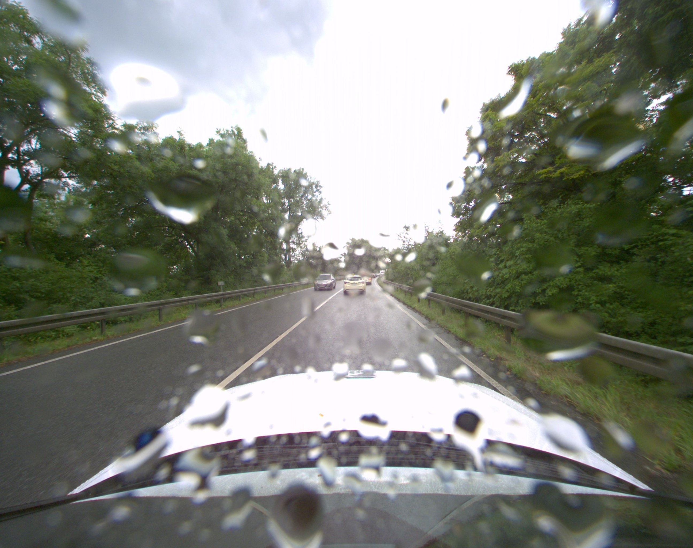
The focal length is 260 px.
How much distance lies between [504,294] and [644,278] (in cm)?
258

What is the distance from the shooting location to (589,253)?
228 inches

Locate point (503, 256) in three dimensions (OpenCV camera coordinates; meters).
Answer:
(4.42, -0.45, 7.56)

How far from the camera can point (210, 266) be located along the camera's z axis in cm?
1779

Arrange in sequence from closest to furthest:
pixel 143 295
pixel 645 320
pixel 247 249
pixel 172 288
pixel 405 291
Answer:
pixel 645 320
pixel 143 295
pixel 172 288
pixel 405 291
pixel 247 249

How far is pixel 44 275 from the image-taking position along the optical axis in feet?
24.5

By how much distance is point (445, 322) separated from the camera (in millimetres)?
7818

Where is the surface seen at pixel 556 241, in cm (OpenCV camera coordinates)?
(512, -76, 647)

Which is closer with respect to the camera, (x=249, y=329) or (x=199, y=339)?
(x=199, y=339)

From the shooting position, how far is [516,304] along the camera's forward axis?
274 inches

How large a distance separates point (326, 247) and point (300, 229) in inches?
394

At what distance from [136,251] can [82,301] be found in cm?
506

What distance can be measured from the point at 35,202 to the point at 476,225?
16.6 meters

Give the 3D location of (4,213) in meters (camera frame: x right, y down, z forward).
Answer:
(-11.15, -1.87, 8.34)

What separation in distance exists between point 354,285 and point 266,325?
11.9 metres

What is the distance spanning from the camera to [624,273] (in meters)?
5.37

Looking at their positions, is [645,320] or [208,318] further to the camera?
[208,318]

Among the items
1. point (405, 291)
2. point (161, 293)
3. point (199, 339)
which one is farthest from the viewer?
point (405, 291)

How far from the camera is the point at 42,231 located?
10327mm

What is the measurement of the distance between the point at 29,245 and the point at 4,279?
324cm

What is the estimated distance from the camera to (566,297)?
607 cm

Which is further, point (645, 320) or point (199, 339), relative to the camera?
point (199, 339)

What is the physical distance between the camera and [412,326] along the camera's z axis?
7.59m
